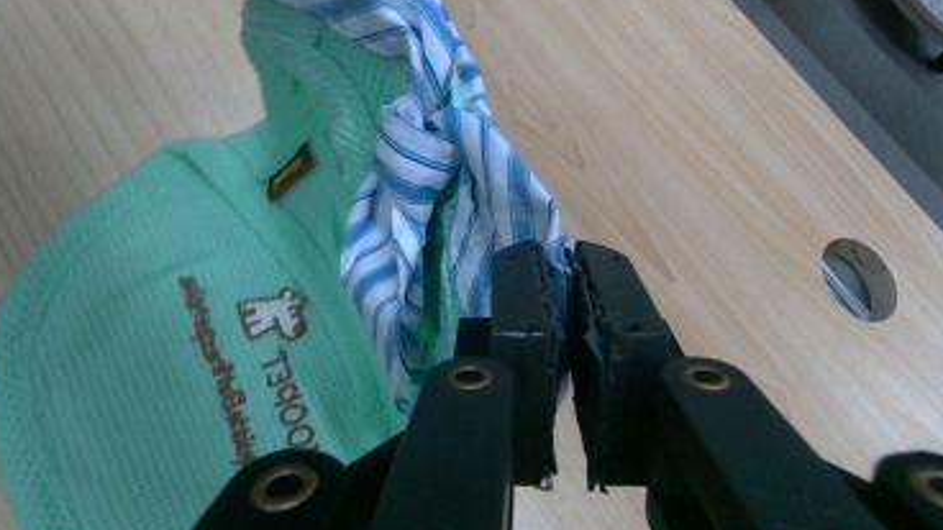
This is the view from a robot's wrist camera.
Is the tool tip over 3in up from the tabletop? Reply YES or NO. YES
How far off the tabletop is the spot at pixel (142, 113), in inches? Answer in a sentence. Relative to the tabletop, the height of the spot at pixel (142, 113) is 0.0in.
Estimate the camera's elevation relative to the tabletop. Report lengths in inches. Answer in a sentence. The camera is 8.7in above the tabletop.
